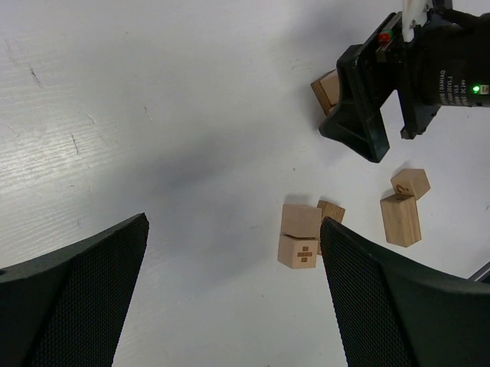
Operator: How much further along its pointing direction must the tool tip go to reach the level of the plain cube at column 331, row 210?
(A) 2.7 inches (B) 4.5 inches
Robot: B
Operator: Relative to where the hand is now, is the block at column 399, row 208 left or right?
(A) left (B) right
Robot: B
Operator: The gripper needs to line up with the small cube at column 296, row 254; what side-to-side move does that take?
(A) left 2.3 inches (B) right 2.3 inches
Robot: B
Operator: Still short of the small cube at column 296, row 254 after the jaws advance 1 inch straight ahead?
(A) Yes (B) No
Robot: A
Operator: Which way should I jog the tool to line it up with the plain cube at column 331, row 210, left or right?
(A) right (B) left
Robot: A
